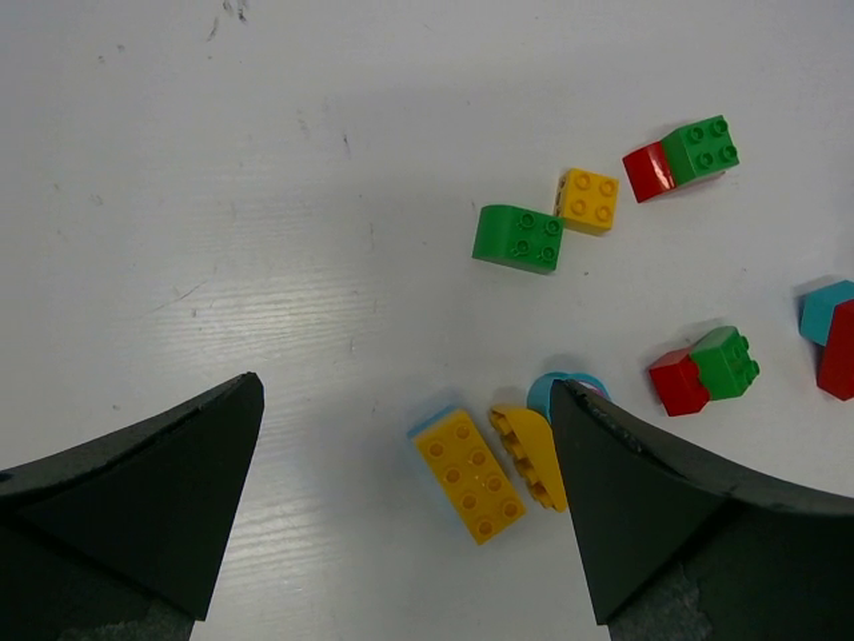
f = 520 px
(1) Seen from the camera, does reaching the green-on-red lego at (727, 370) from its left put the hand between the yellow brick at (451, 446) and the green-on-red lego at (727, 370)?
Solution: yes
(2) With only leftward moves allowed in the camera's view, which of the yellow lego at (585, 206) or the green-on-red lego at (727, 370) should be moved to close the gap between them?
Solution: the green-on-red lego
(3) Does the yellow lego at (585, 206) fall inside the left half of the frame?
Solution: no
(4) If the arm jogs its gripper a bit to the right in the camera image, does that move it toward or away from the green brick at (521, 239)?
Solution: toward
